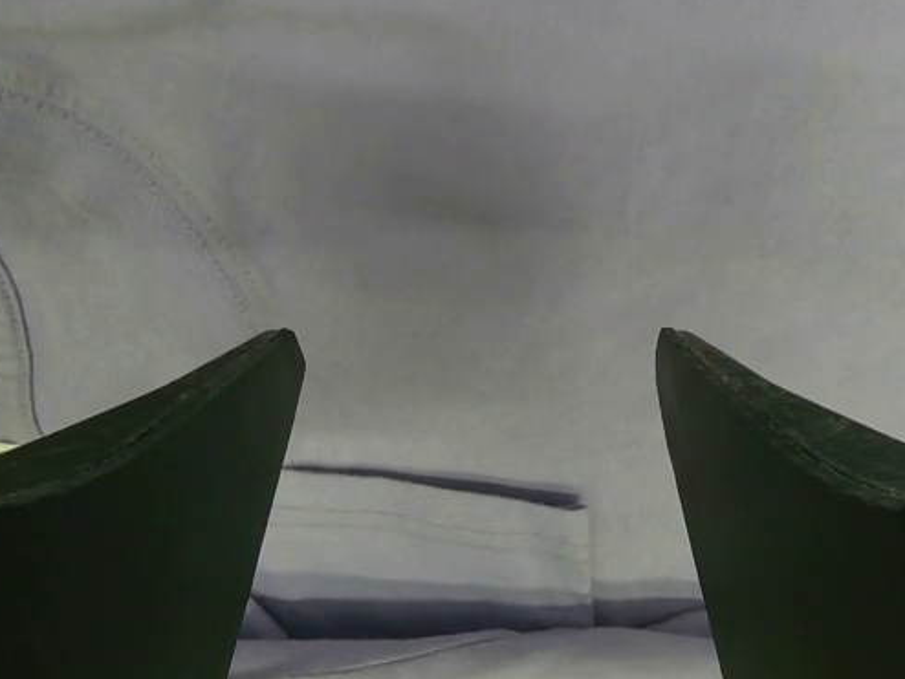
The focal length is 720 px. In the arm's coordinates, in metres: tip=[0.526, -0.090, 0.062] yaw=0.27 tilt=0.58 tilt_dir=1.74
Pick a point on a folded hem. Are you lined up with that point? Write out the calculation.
Folded hem: at (436, 538)
Where the gripper would land: (473, 283)
Error right in the picture ≈ -0.013 m
Error up in the picture ≈ -0.084 m
Picture right, in the arm's axes = (cos(yaw), sin(yaw)) = (cos(0.27), sin(0.27)) = (0.964, 0.267)
Picture up, in the arm's axes = (-sin(yaw), cos(yaw)) = (-0.267, 0.964)
Move = error right · picture right + error up · picture up = -0.013 · (0.964, 0.267) + (-0.084) · (-0.267, 0.964) = (0.010, -0.084) m
Target = tip + move = (0.526, -0.090) + (0.010, -0.084) = (0.536, -0.174) m
Distance to move = √(0.010² + (-0.084)²) = 0.085 m
Lined up (within 0.02 m)? 0.085 ≥ 0.02, so no
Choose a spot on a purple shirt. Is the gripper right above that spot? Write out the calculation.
Purple shirt: at (556, 19)
Where the gripper would land: (473, 283)
Error right in the picture ≈ 0.020 m
Error up in the picture ≈ 0.064 m
Picture right, in the arm's axes = (cos(yaw), sin(yaw)) = (cos(0.27), sin(0.27)) = (0.964, 0.267)
Picture up, in the arm's axes = (-sin(yaw), cos(yaw)) = (-0.267, 0.964)
Move = error right · picture right + error up · picture up = 0.020 · (0.964, 0.267) + 0.064 · (-0.267, 0.964) = (0.002, 0.067) m
Target = tip + move = (0.526, -0.090) + (0.002, 0.067) = (0.528, -0.023) m
Distance to move = √(0.002² + 0.067²) = 0.067 m
Lined up (within 0.02 m)? 0.067 ≥ 0.02, so no
